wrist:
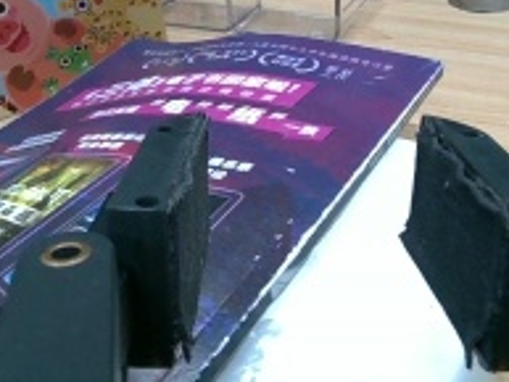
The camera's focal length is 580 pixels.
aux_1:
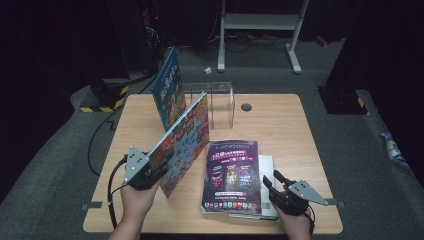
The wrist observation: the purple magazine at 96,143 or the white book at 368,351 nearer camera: The white book
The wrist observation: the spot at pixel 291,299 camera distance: 0.157 m
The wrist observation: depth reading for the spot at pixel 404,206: 0.183 m
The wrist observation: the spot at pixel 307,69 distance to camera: 0.248 m
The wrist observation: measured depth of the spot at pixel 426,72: 0.239 m
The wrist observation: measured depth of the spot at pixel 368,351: 0.143 m
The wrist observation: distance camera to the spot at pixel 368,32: 0.391 m
